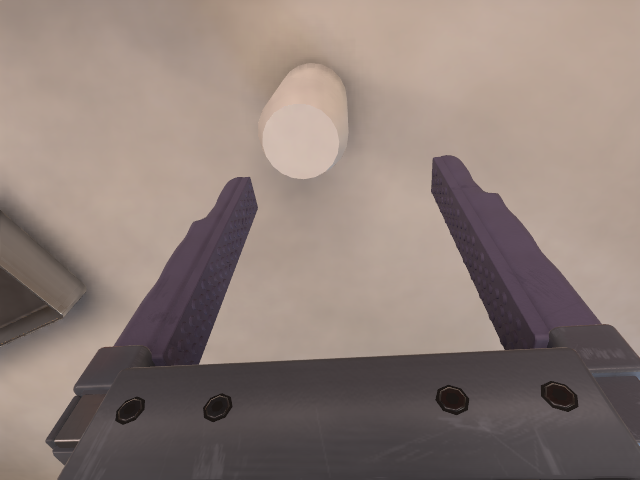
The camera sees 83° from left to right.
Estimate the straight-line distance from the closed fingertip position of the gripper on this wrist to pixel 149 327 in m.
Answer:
0.103

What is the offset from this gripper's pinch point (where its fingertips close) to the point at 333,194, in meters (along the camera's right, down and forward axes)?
(0.006, -0.028, 0.262)

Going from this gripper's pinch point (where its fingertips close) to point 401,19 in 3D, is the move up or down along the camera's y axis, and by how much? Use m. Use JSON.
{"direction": "up", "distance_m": 0.173}

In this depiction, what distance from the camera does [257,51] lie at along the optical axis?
13.66 inches

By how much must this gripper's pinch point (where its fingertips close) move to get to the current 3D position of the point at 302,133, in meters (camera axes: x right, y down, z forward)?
(-0.022, -0.050, 0.092)

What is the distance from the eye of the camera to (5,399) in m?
0.717

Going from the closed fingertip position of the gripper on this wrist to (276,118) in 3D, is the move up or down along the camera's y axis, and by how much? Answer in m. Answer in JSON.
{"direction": "up", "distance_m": 0.059}

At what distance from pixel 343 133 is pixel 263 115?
2.37 inches

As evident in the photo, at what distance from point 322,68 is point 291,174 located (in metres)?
0.126

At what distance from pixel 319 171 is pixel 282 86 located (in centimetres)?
7.6

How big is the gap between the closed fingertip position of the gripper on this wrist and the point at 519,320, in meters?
0.102

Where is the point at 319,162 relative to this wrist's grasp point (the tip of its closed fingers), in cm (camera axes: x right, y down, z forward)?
(-1.0, -3.2, 10.4)

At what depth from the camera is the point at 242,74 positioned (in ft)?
1.178

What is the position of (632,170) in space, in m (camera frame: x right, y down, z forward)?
(0.340, -0.076, 0.394)

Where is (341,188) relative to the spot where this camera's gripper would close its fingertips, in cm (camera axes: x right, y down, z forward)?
(1.6, -3.4, 25.7)

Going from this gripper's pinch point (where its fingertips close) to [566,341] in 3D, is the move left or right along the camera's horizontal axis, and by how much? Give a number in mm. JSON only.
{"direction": "right", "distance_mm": 39}

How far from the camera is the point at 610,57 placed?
1.099 feet

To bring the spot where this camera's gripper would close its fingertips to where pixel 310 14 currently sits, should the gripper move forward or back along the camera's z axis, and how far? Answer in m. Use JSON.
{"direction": "forward", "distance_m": 0.162}

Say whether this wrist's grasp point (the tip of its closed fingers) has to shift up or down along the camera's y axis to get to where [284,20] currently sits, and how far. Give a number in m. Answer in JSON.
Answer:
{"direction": "up", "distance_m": 0.175}

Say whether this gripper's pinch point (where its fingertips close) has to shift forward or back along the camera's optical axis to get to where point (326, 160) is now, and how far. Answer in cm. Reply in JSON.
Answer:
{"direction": "forward", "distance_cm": 10.3}
